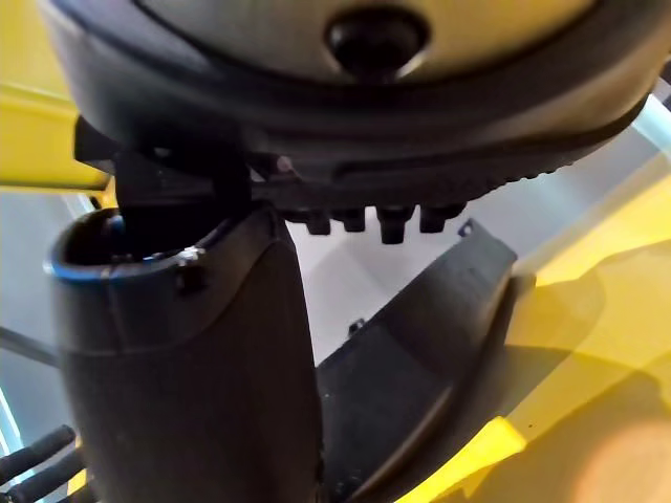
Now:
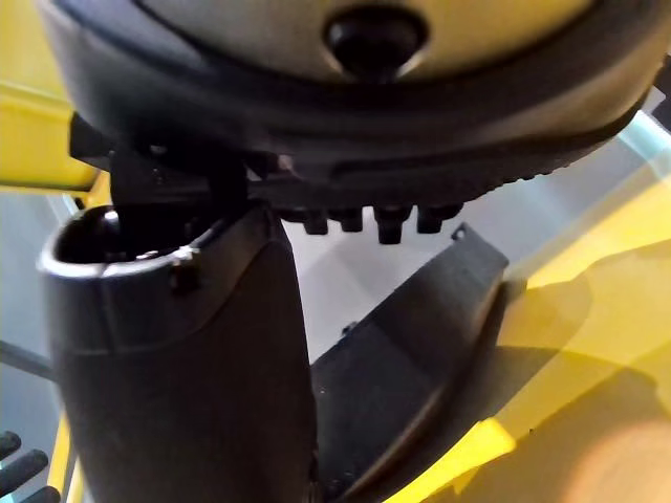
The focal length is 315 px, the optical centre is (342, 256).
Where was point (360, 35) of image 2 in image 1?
on the gripper
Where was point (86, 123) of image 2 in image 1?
on the gripper
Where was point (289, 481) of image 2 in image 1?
moved
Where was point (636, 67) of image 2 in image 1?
on the gripper
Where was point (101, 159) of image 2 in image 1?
on the gripper
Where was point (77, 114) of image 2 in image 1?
on the gripper
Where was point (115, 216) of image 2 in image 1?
on the gripper
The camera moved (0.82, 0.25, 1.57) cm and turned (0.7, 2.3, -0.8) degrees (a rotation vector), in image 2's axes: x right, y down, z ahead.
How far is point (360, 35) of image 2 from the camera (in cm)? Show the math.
In image 1: it moves with the camera, so can't triangulate
Depth by eye ≈ 4.0 cm
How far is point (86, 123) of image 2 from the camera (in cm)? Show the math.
In image 1: it moves with the camera, so can't triangulate
Depth by eye ≈ 6.0 cm
